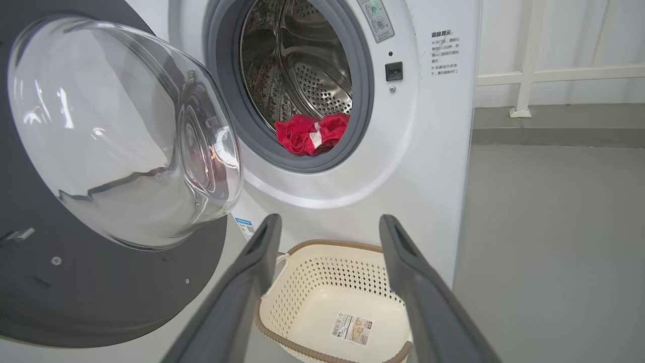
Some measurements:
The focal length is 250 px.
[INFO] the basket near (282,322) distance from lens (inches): 20.9
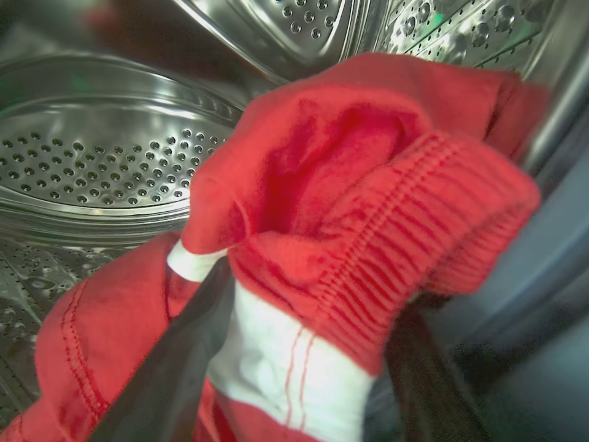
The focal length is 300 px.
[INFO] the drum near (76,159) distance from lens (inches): 12.3
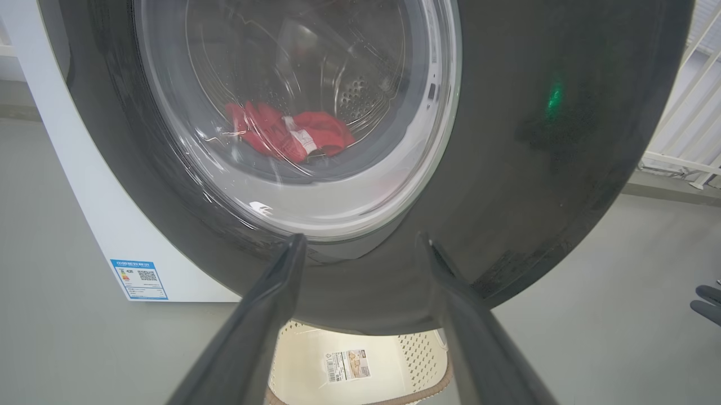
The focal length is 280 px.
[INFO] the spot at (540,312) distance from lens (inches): 29.4
